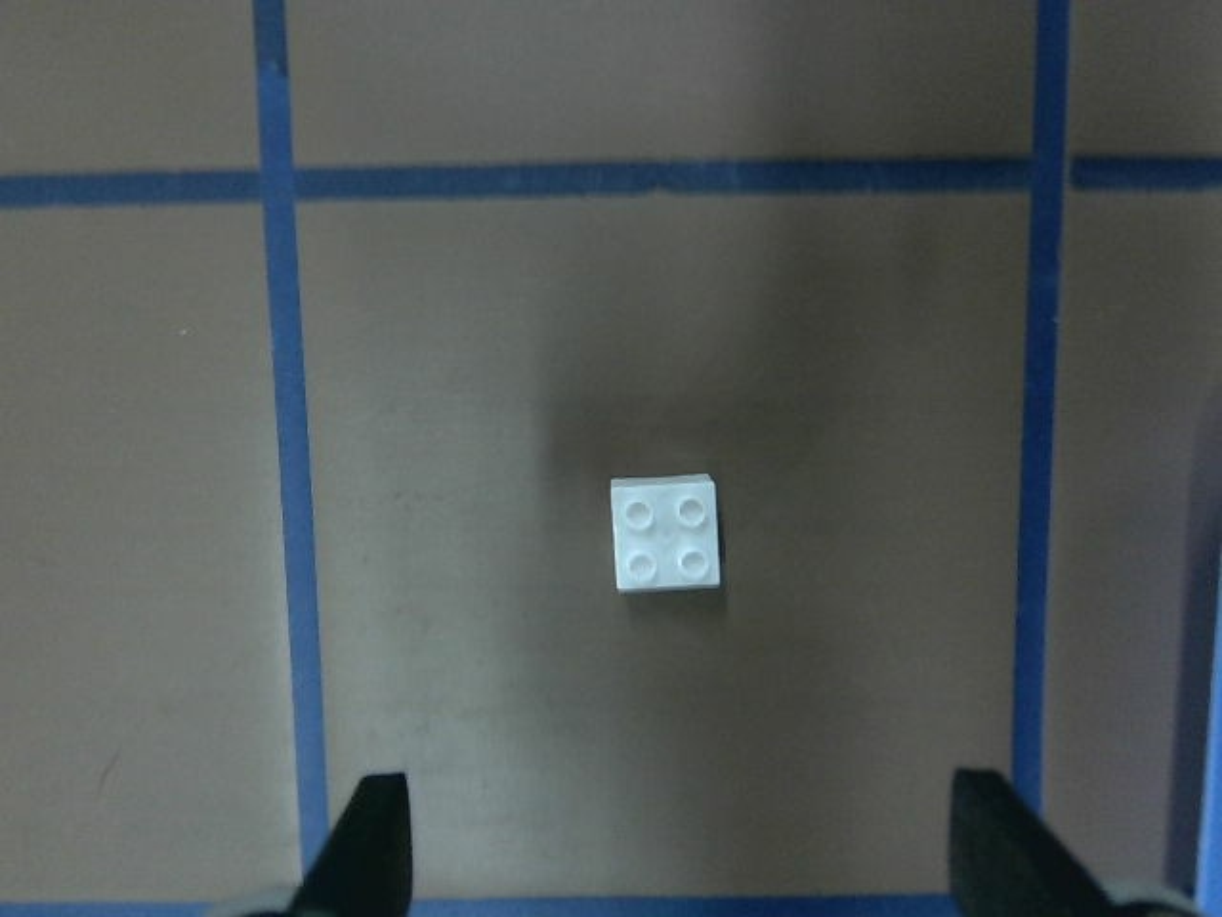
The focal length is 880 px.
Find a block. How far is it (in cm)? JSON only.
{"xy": [663, 516], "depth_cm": 26.1}
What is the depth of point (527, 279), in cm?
25.7
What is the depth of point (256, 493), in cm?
26.3
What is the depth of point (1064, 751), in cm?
27.3
